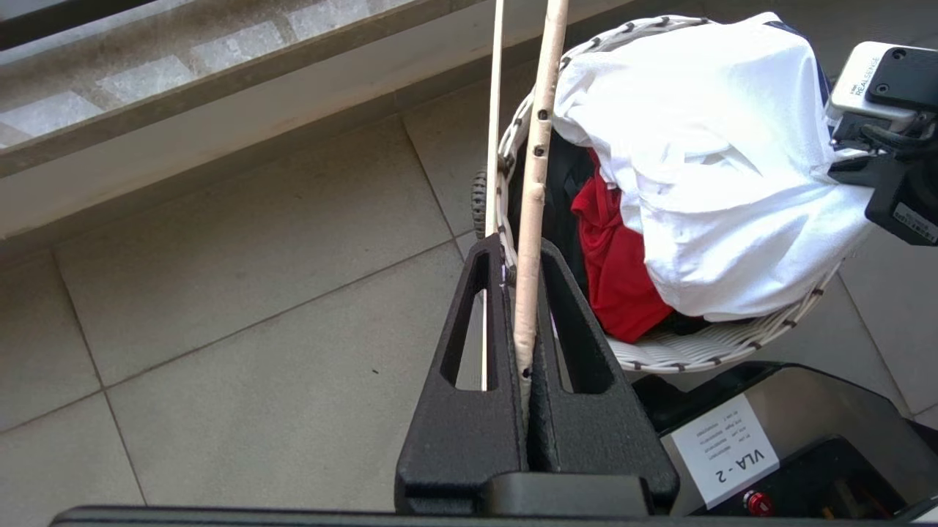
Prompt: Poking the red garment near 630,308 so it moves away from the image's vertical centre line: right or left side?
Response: Left

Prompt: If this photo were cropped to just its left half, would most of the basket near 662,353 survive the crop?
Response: No

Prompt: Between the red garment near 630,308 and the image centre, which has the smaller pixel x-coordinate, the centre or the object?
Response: The centre

